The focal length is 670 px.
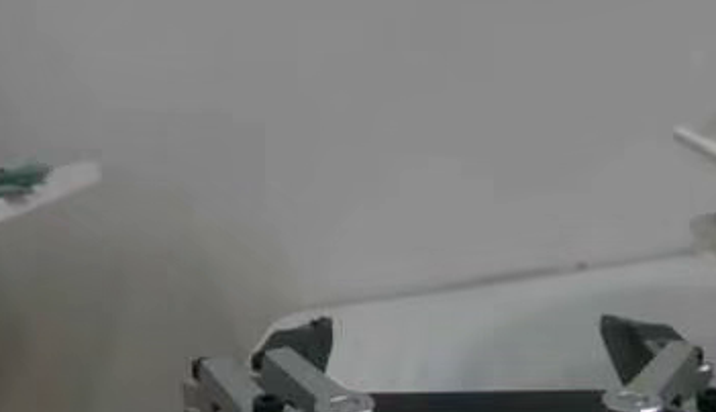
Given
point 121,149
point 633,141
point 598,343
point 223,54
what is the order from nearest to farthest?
point 598,343 → point 633,141 → point 223,54 → point 121,149

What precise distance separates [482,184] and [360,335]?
198 mm

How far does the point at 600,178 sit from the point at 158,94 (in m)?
0.47

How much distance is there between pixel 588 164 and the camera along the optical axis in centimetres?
67.0

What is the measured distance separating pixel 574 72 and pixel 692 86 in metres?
0.12

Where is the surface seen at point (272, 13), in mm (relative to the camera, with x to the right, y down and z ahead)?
(-85, -196, 685)

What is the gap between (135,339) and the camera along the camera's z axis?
82.1 centimetres

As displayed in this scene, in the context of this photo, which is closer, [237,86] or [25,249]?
[237,86]

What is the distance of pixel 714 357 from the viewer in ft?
1.58

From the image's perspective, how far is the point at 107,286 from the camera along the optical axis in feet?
2.65

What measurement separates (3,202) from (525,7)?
1.574 ft

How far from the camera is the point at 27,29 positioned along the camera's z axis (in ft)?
2.42

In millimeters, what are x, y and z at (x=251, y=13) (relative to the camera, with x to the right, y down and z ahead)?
(-106, -196, 689)

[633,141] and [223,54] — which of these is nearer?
[633,141]

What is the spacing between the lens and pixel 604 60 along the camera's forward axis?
0.64 metres

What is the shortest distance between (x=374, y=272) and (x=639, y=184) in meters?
0.30

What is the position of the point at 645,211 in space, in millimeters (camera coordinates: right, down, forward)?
(301, 6, 672)

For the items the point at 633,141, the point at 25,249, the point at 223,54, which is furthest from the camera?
the point at 25,249

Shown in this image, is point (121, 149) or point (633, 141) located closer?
point (633, 141)

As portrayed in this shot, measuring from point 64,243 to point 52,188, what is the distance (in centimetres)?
25.4

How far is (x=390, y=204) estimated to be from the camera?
2.363ft

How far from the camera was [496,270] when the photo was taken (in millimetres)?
718

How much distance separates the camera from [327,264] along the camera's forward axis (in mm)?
752
